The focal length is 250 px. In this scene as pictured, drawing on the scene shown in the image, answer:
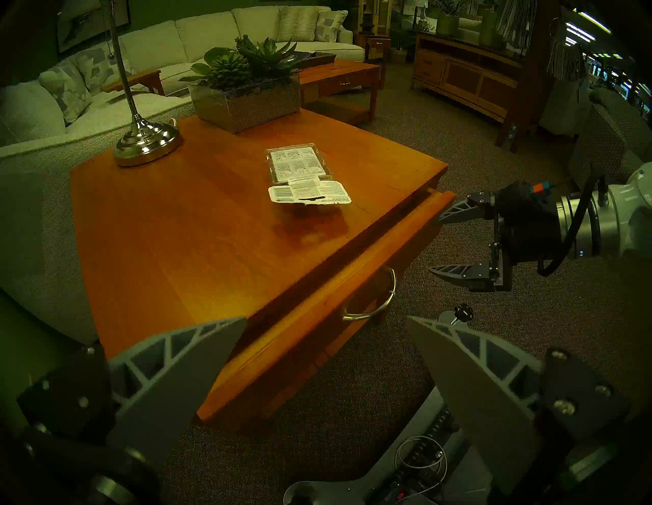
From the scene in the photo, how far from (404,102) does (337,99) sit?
730 millimetres

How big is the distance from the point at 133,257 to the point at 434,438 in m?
0.722

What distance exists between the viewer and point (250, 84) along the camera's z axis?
48.2 centimetres

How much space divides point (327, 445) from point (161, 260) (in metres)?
0.665

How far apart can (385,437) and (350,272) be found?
62.5 cm

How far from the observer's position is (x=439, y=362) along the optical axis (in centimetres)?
8.3

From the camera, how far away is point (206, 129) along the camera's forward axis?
540mm

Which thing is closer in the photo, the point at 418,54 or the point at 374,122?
the point at 374,122

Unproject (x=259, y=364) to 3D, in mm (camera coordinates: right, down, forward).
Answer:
(-59, 100, 217)

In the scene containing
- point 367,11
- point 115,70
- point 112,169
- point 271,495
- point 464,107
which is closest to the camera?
point 112,169

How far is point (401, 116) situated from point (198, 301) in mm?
2488

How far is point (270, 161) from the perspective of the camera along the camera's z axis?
14.65 inches

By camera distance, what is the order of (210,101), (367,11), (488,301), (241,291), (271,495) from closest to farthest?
(241,291) < (210,101) < (271,495) < (488,301) < (367,11)

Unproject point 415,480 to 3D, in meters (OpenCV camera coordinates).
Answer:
(0.201, 0.506, 0.461)

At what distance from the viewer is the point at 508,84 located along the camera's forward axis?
1.838 metres

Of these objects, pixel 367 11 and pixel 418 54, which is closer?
pixel 418 54

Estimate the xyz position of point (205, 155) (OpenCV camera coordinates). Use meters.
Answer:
(-0.232, -0.191, 0.454)

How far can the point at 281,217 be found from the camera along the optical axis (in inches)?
13.07

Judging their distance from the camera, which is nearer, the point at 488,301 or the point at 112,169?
the point at 112,169

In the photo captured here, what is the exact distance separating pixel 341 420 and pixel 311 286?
591 mm

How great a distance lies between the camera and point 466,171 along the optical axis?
5.168ft

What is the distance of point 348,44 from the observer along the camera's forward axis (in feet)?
7.739

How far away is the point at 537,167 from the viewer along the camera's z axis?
1.686 m
